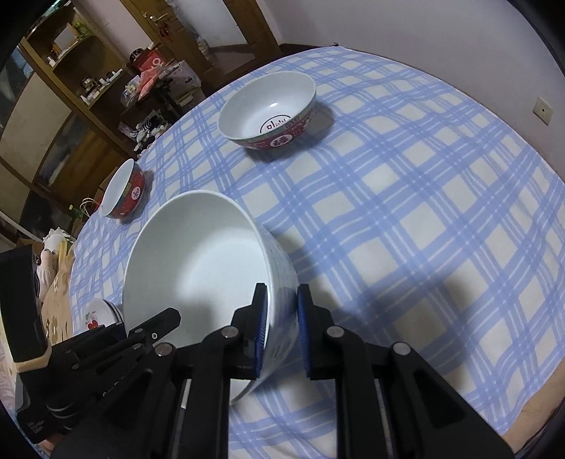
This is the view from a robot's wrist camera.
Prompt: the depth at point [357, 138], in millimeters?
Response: 189mm

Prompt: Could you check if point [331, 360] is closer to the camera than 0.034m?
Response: No

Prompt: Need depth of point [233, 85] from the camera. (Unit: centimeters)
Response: 36.6cm

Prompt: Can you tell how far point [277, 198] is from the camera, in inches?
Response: 7.7in

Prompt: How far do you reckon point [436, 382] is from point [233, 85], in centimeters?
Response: 50.1cm

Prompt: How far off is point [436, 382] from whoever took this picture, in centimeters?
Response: 4.3cm

